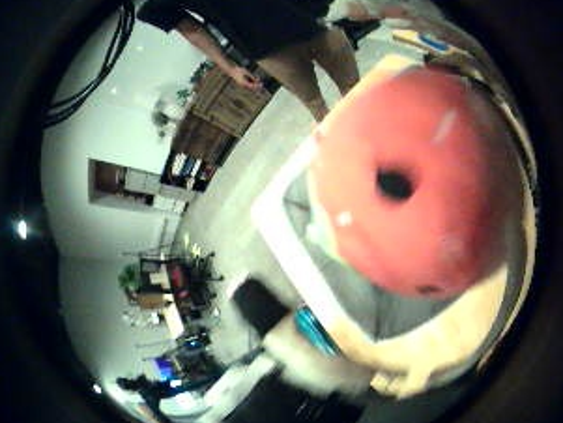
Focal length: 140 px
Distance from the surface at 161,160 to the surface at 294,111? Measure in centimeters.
200.2 cm

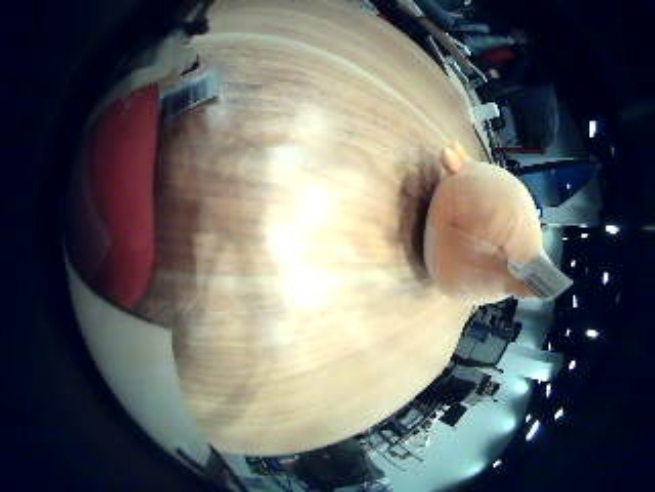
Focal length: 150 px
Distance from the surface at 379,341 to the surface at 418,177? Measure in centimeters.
15.0 cm

